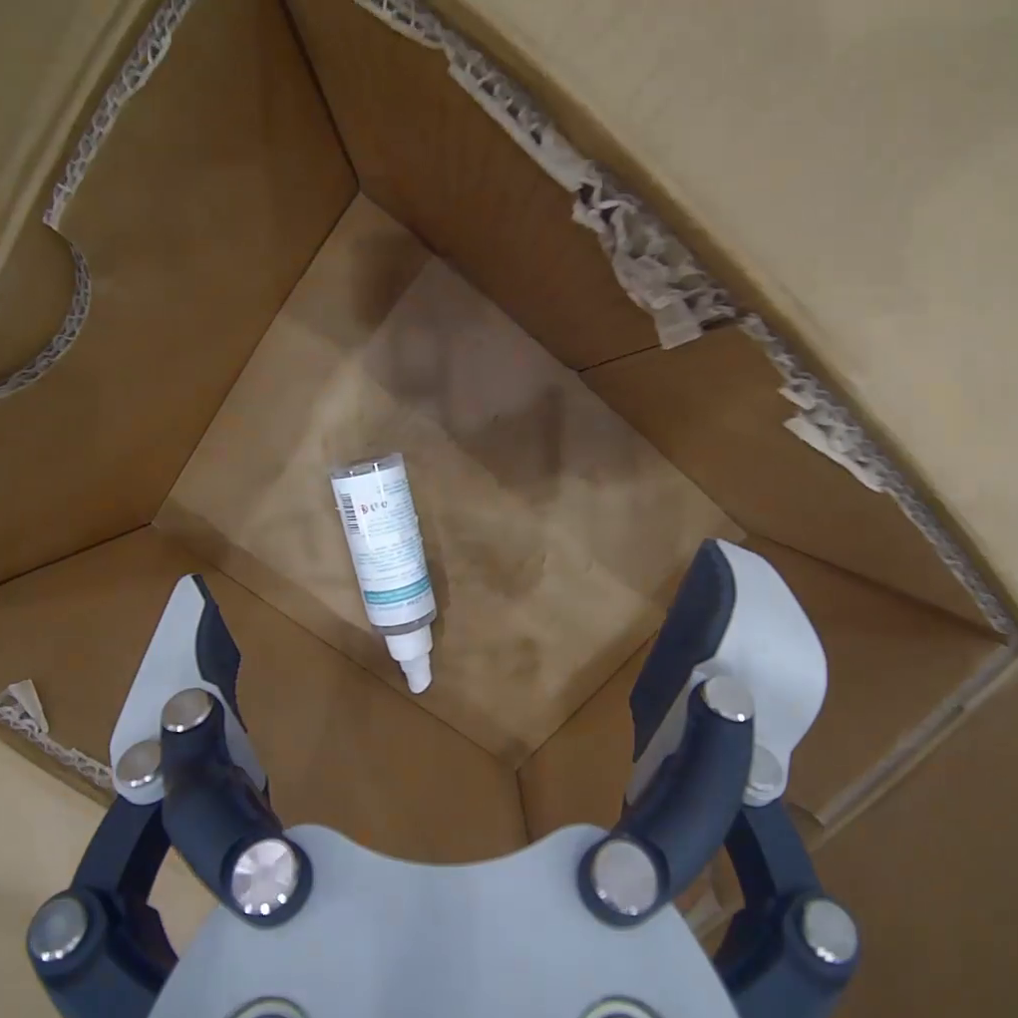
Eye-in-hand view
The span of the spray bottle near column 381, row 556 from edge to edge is 1.5 inches.
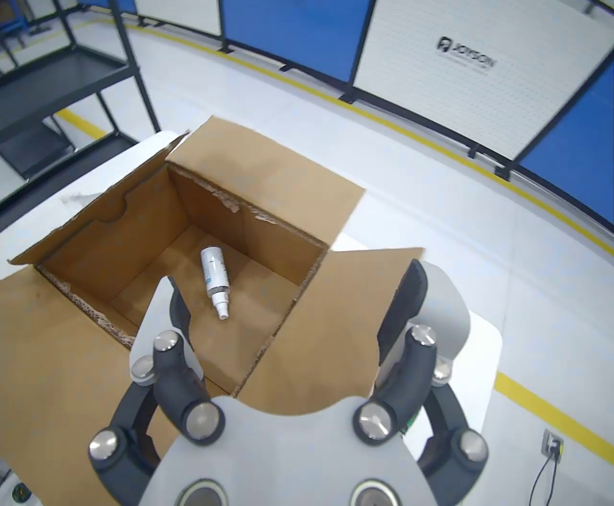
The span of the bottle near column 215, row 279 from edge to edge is 1.5 inches.
